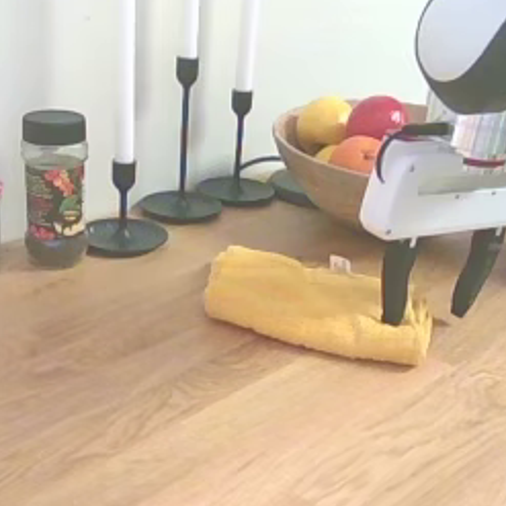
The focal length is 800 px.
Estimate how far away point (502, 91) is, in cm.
52.3
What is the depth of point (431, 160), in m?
0.657
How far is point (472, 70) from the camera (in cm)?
52.0
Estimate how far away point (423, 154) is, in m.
0.651
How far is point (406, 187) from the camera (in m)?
0.656
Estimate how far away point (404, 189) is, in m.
0.656
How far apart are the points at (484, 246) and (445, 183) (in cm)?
10.5
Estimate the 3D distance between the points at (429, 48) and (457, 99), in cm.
4.0
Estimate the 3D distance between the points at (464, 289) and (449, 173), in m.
0.150
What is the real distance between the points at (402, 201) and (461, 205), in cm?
7.2
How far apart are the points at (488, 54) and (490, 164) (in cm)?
18.3
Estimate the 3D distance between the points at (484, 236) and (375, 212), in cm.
14.5
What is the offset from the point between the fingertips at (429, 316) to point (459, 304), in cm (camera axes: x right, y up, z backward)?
3.5, 1.1, -1.6
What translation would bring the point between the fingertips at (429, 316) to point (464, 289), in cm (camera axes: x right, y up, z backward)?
3.7, 2.6, -0.9
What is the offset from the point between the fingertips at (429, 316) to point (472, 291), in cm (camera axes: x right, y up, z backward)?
4.1, 2.4, 0.0
